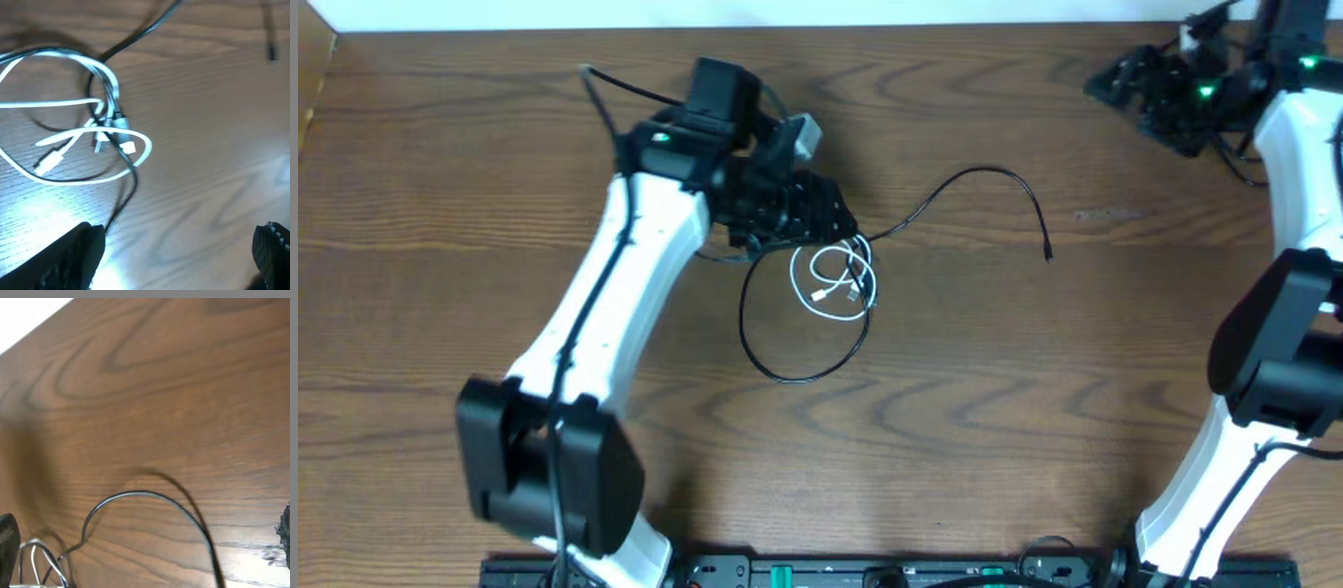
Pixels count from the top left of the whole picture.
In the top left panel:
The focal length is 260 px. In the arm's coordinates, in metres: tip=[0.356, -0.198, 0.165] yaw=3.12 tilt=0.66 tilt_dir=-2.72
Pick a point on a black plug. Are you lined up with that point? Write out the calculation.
Black plug: at (121, 124)
Where the gripper would land if it went straight down: (68, 151)
Gap right in the picture ≈ 0.048 m
Gap up in the picture ≈ 0.023 m
Picture right, in the arm's axes = (cos(yaw), sin(yaw)) = (cos(3.12), sin(3.12)) = (-1.000, 0.022)
Picture up, in the arm's axes = (-sin(yaw), cos(yaw)) = (-0.022, -1.000)
Move = gap right × picture right + gap up × picture up = 0.048 × (-1.000, 0.022) + 0.023 × (-0.022, -1.000) = (-0.049, -0.022) m
Target = tip + move = (0.356, -0.198) + (-0.049, -0.022) = (0.307, -0.220) m
Length of the move = √((-0.049)² + (-0.022)²) = 0.054 m
Lined up (within 0.02 m)? 0.054 ≥ 0.02, so no
